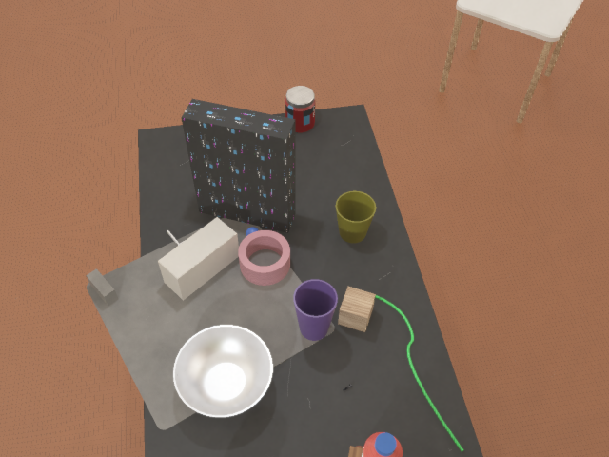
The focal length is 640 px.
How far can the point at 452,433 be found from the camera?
1130 mm

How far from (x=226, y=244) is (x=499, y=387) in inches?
49.04

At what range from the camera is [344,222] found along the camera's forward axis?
1.315 meters

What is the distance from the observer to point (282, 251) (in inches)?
52.18

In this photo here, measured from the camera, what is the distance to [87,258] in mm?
2394

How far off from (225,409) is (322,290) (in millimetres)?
279

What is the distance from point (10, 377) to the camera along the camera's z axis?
210.1 cm

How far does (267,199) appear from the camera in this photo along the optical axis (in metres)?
1.320

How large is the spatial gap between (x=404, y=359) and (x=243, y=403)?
1.041 feet

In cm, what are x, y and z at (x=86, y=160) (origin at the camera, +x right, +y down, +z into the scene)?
(-93.3, -29.1, 270.0)

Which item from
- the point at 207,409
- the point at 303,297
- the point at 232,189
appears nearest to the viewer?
the point at 207,409

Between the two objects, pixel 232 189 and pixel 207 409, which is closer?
pixel 207 409

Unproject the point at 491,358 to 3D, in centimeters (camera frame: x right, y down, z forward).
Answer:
(63.4, 44.1, 216.7)

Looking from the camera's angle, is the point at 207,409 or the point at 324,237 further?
the point at 324,237

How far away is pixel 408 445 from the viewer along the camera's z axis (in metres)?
1.117

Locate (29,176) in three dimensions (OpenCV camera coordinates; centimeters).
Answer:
(-114.9, -21.7, 264.1)

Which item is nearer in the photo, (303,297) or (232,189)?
(303,297)

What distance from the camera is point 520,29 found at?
100.27 inches

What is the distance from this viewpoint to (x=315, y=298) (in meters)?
1.224

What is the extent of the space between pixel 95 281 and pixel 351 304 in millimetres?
513

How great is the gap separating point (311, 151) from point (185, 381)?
0.652 meters

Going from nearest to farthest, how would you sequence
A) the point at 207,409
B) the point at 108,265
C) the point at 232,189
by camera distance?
the point at 207,409
the point at 232,189
the point at 108,265

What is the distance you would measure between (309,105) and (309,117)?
0.037 metres
